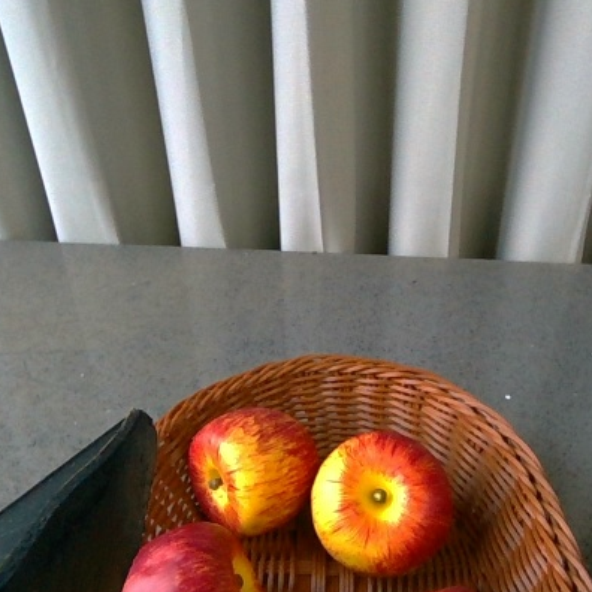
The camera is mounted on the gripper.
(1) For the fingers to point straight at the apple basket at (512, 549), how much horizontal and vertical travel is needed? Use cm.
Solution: 8.1 to the right / 18.9 down
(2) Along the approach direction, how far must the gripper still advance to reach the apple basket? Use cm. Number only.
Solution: 12.3
